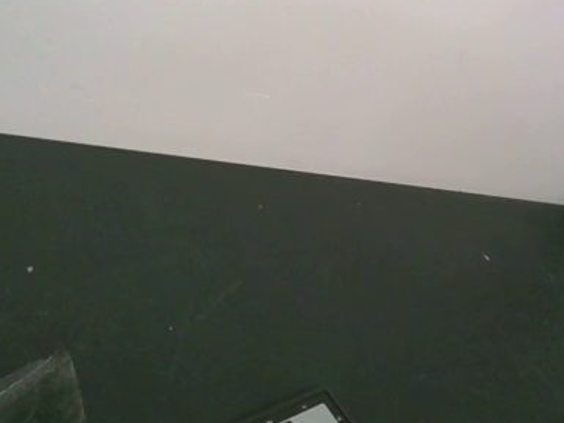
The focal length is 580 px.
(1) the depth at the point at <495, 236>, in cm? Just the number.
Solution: 75.9
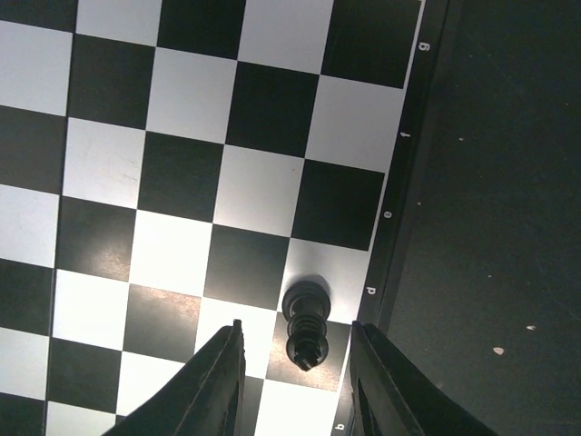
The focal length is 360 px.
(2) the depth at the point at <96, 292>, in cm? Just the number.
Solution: 14.9
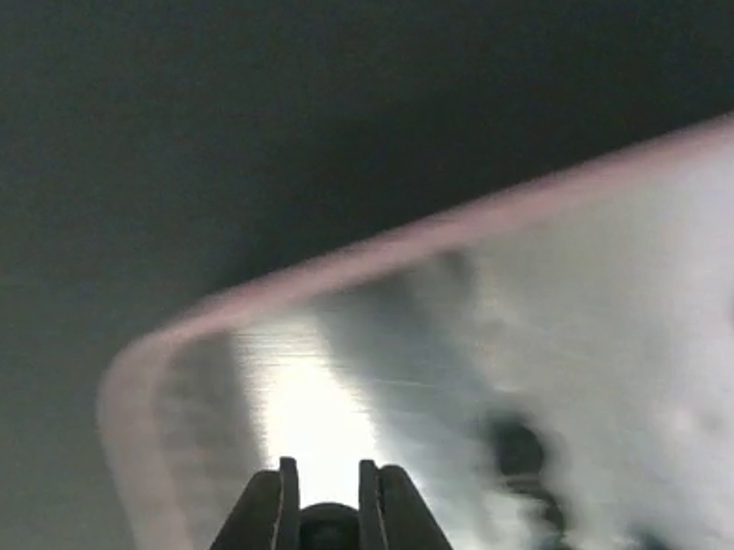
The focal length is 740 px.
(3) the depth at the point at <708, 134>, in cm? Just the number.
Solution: 15.3
